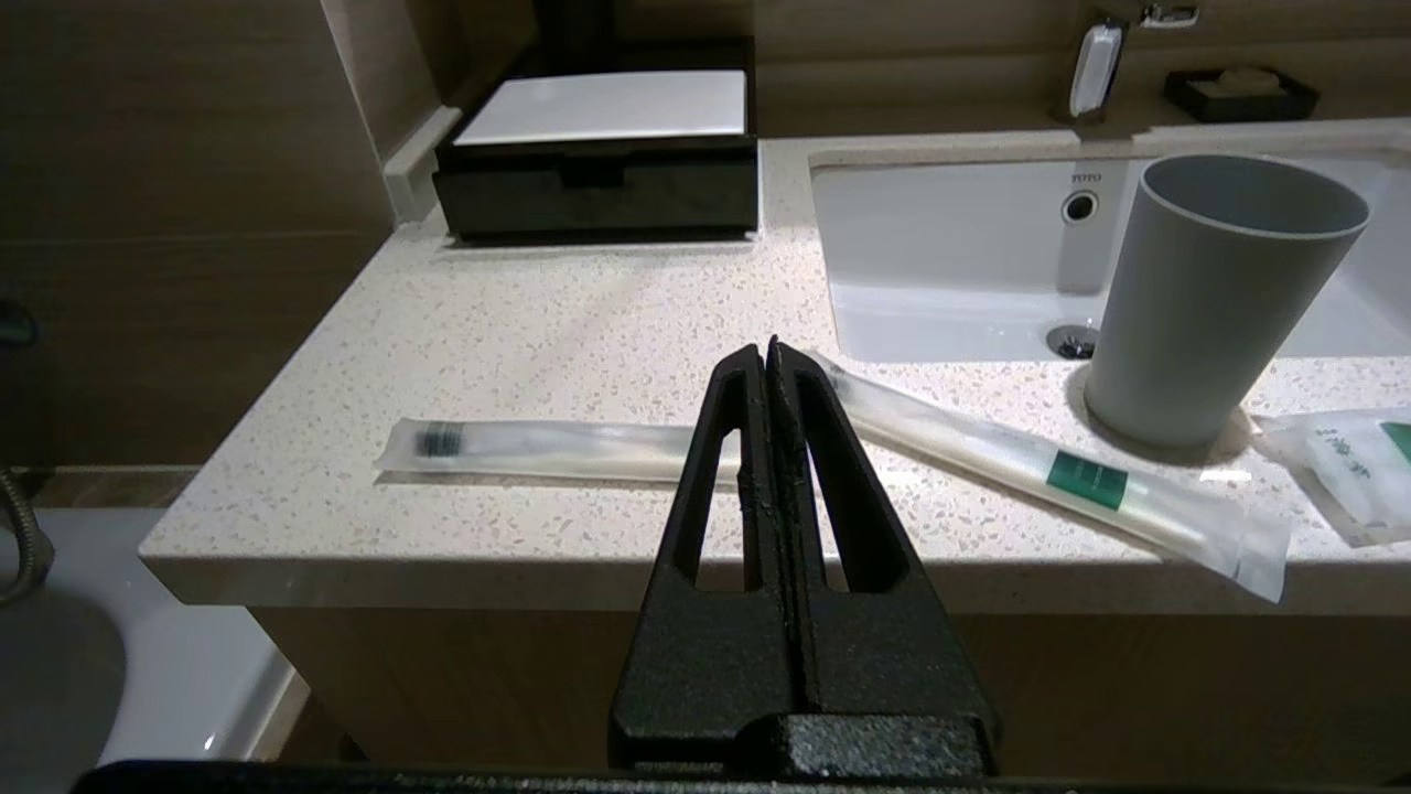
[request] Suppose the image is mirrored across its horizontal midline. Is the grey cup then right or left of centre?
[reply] Right.
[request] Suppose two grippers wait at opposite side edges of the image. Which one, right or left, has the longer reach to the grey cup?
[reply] Left.
